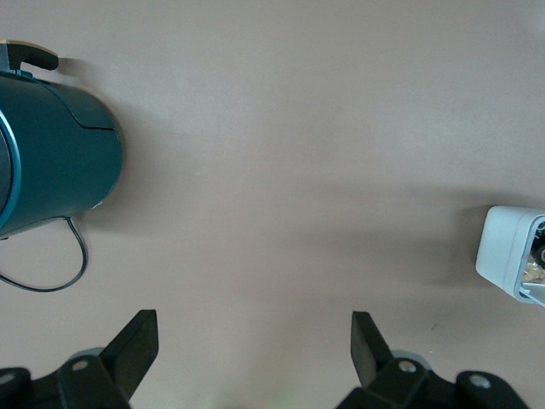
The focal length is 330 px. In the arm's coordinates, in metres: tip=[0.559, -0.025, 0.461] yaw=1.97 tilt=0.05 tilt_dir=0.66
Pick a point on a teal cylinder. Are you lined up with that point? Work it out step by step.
Teal cylinder: pixel (51, 153)
Where the gripper would land: (266, 206)
Error right in the image ≈ -0.262 m
Error up in the image ≈ 0.099 m
Image right, in the arm's axes = (cos(yaw), sin(yaw)) = (cos(1.97), sin(1.97)) = (-0.389, 0.921)
Image up, in the arm's axes = (-sin(yaw), cos(yaw)) = (-0.921, -0.389)
Move = error right × image right + error up × image up = -0.262 × (-0.389, 0.921) + 0.099 × (-0.921, -0.389) = (0.011, -0.280) m
New position = tip + move = (0.559, -0.025) + (0.011, -0.280) = (0.570, -0.305) m
Distance to move = √(0.011² + (-0.280)²) = 0.280 m
Lined up (within 0.02 m)? 0.280 ≥ 0.02, so no
